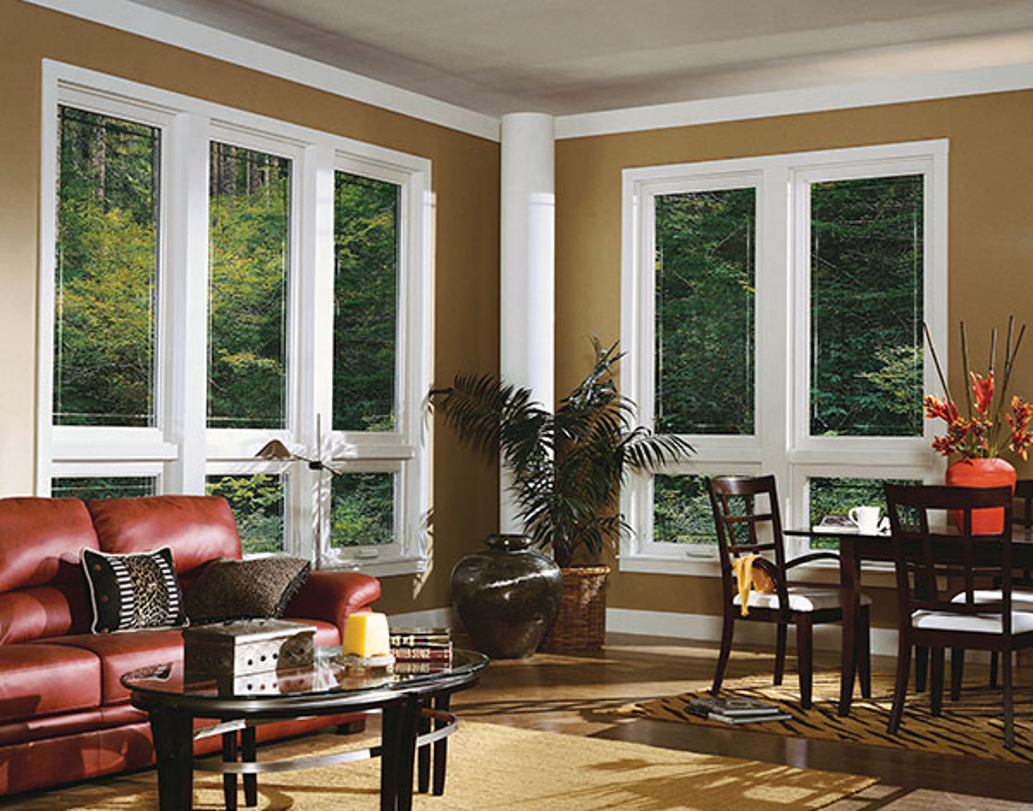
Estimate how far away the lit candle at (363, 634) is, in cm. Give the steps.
Endpoints: (342, 634), (389, 634)
Physical span ≈ 13.6 cm
Span in the image = 389 − 342 = 47 px
Focal length ≈ 1400 px
Depth = focal length × physical span ÷ span in the image = 1400 × 13.6 ÷ 47 = 405.1 cm
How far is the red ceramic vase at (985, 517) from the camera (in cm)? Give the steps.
Endpoints: (982, 457), (982, 535)
Physical span ≈ 33.8 cm
Span in the image = 535 − 457 = 78 px
Depth = focal length × physical span ÷ span in the image = 1400 × 33.8 ÷ 78 = 606.7 cm
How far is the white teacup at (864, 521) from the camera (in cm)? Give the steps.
Endpoints: (848, 517), (881, 517)
Physical span ≈ 14.2 cm
Span in the image = 881 − 848 = 33 px
Depth = focal length × physical span ÷ span in the image = 1400 × 14.2 ÷ 33 = 602.4 cm
